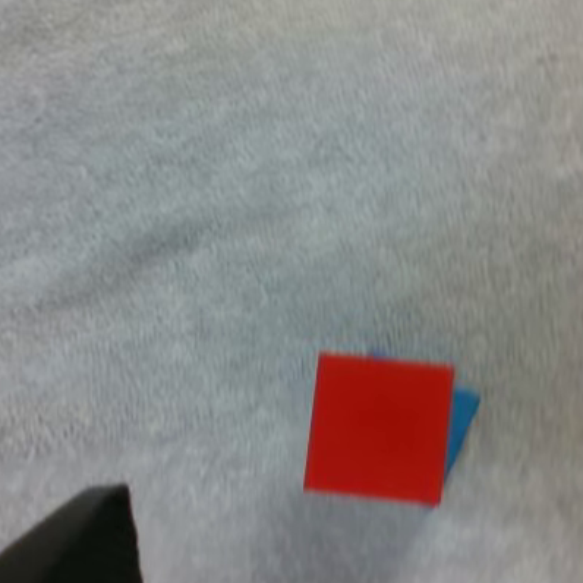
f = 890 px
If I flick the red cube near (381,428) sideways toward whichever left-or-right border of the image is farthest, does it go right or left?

Left.

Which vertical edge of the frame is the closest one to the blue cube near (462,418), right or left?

Right.

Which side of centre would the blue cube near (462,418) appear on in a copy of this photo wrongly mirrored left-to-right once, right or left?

Left.

